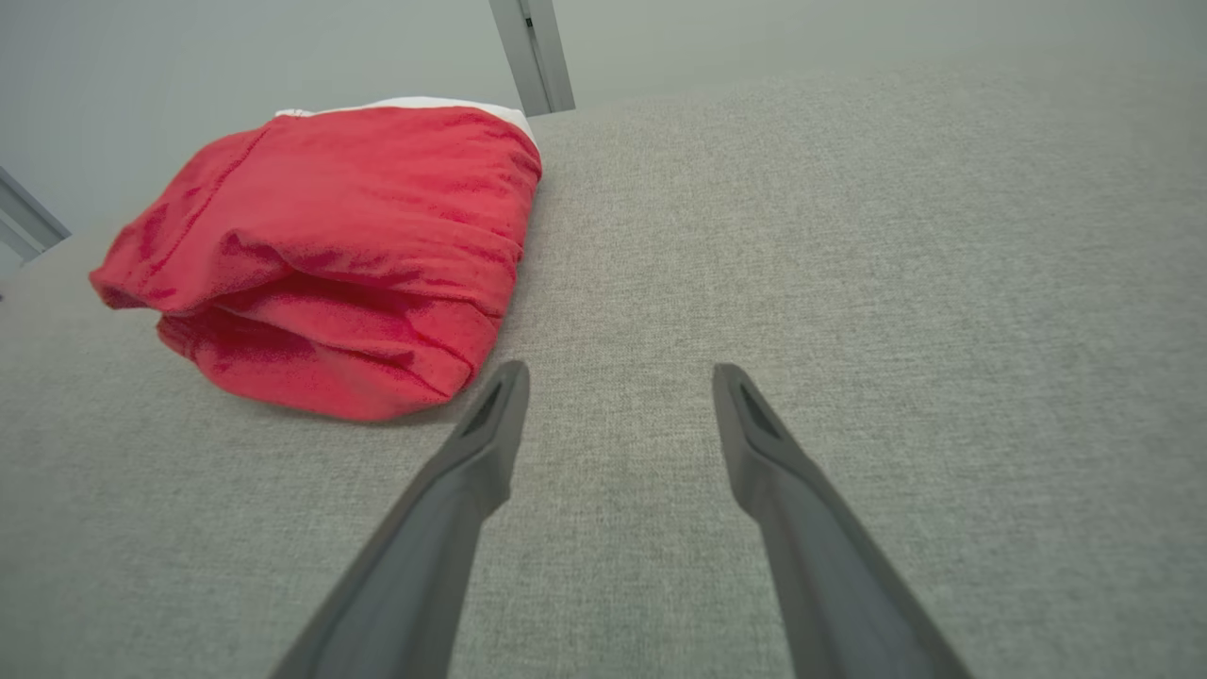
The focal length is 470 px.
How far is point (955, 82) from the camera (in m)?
0.281
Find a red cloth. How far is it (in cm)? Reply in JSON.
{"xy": [321, 253], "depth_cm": 15.5}
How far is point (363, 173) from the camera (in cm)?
19.8
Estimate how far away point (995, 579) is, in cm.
10.7
